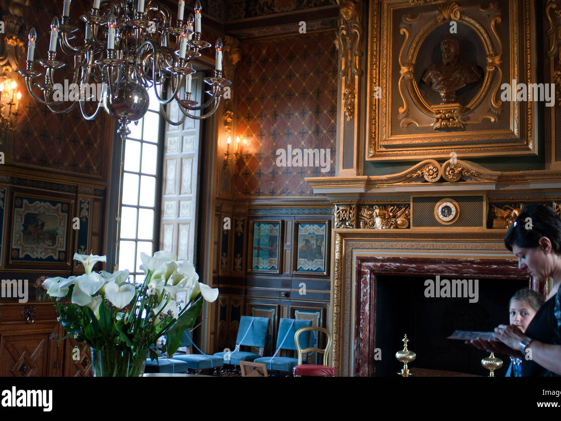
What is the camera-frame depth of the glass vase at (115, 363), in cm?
217.6
